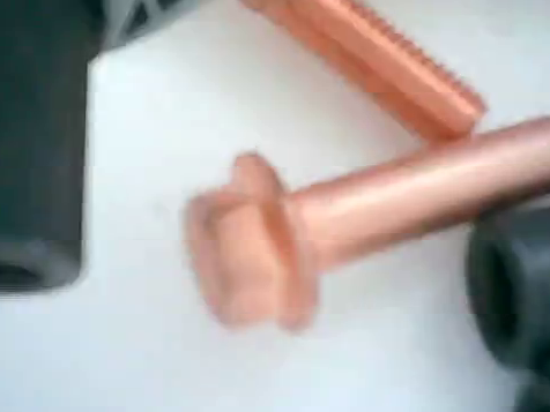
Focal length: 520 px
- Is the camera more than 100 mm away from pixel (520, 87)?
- yes
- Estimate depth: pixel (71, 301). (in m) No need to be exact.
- Around 0.17 m.
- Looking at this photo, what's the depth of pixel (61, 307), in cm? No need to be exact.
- Pixel (61, 307) sits about 17 cm away.
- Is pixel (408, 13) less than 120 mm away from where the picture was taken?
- no
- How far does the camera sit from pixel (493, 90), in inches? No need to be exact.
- Looks like 7 in.
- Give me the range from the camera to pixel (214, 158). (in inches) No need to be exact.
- The camera is 7 in from pixel (214, 158).
